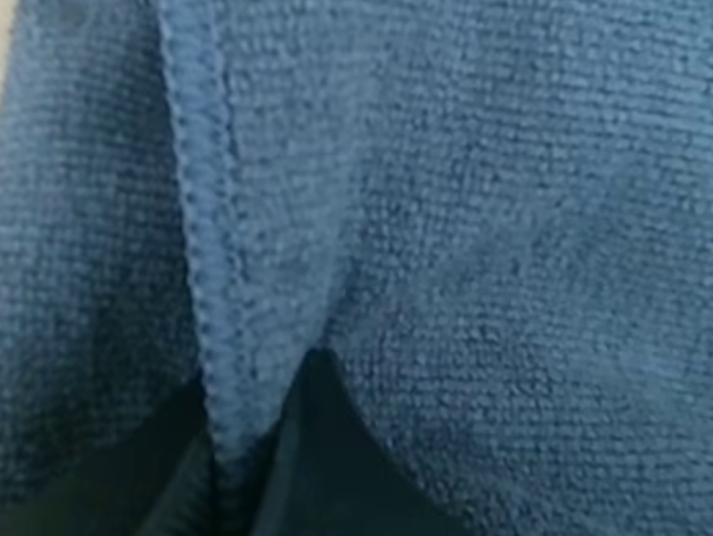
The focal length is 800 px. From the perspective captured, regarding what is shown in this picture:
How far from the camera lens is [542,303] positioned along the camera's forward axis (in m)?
0.142

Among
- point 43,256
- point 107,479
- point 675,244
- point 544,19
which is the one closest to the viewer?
point 107,479

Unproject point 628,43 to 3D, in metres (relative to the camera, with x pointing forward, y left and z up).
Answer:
(0.129, -0.045, 0.037)

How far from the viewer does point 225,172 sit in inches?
3.81

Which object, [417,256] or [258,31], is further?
[417,256]

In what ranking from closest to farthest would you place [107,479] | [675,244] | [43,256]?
[107,479]
[43,256]
[675,244]

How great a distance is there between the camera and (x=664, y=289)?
0.148m

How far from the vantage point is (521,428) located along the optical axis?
137 mm

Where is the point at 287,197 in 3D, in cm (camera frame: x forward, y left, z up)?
(10.5, 0.9, 0.9)

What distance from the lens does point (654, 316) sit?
5.88 inches

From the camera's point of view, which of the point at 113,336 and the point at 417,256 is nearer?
the point at 113,336

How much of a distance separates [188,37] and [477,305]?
0.227 ft

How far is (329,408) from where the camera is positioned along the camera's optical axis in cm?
10.1

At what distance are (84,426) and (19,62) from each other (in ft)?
0.162

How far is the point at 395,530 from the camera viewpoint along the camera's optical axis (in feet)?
0.226

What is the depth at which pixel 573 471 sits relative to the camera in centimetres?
13.8

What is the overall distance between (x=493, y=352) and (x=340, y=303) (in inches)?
1.19

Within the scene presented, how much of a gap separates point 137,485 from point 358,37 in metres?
0.064

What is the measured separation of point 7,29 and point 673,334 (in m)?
0.127

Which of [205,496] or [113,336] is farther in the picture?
[113,336]

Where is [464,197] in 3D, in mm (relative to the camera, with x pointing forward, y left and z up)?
(129, -18, 12)

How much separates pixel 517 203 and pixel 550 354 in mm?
28

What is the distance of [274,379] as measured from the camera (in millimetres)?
104
